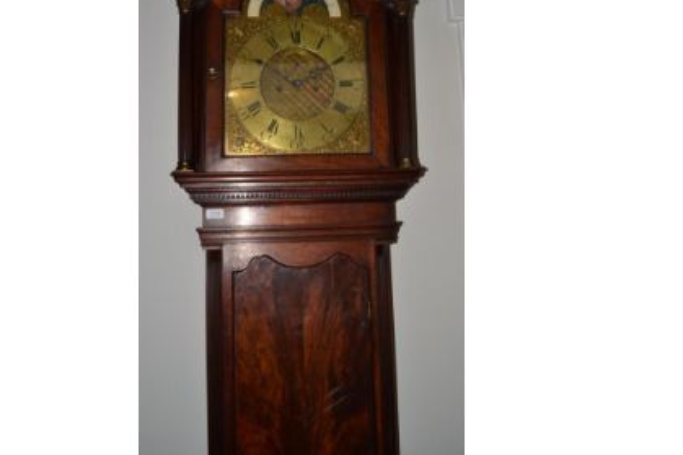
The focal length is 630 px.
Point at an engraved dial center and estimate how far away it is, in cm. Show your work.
Position in the image: (297, 83)
Opposite edges: (263, 70), (333, 97)
Size in the image = sqrt((333 - 263)**2 + (97 - 70)**2) = 75 px
True size ~ 17.7 cm
Depth = focal length * true size / size in the image = 630 * 17.7 / 75 = 148.7 cm
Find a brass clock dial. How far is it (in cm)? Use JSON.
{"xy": [295, 72], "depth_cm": 149.3}
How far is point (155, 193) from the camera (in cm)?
160.8
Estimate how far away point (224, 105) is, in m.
1.456
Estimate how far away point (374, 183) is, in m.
1.434
